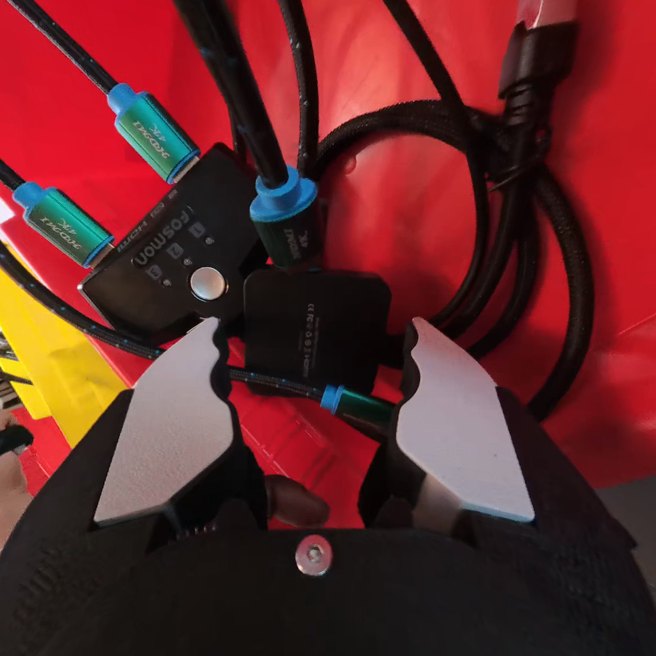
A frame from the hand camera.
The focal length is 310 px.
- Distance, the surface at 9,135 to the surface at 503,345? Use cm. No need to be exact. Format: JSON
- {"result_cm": 25}
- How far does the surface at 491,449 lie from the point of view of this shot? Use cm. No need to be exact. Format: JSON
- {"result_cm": 7}
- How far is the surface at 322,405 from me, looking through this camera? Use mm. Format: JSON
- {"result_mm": 120}
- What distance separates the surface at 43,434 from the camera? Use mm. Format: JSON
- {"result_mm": 611}
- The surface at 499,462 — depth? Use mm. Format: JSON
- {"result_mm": 68}
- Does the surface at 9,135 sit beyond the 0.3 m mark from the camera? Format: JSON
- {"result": false}
